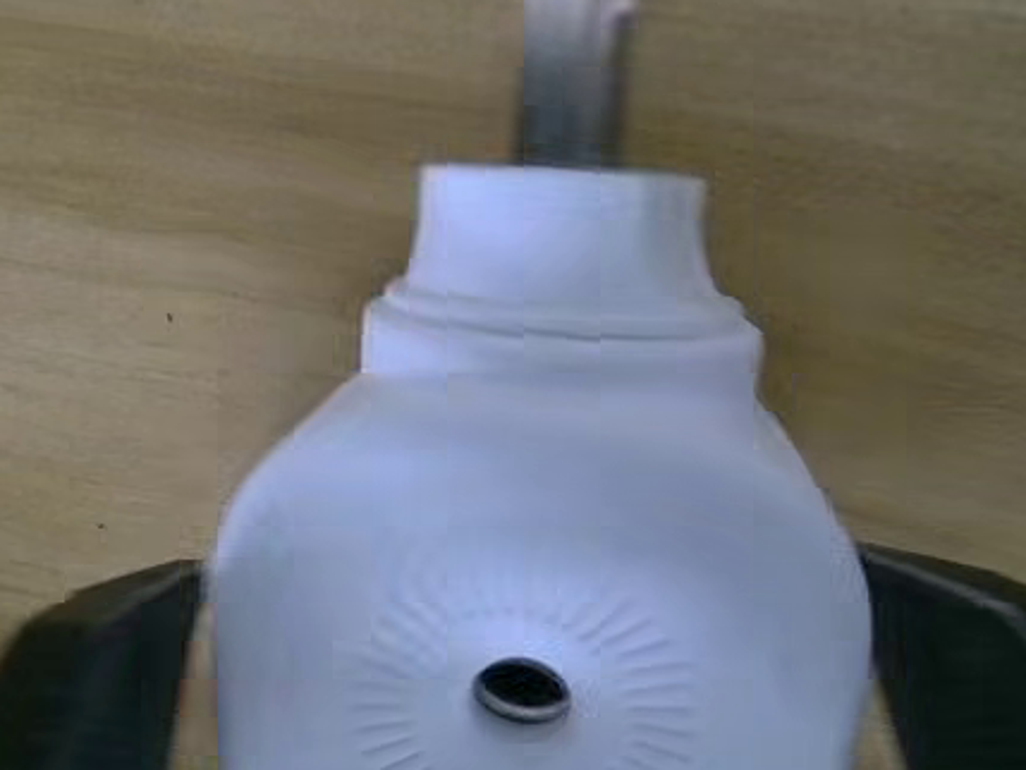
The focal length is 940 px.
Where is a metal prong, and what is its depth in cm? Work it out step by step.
Position in the image: (582, 70)
Opposite edges: (524, 61), (625, 67)
Size in pixels = √((625 - 524)² + (67 - 61)²) = 101 px
Physical size ≈ 1.1 cm
Depth = focal length · physical size / size in pixels = 940 · 1.1 / 101 = 10.2 cm
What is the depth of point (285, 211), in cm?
11.1
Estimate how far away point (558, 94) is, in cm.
10.2
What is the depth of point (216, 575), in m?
0.090
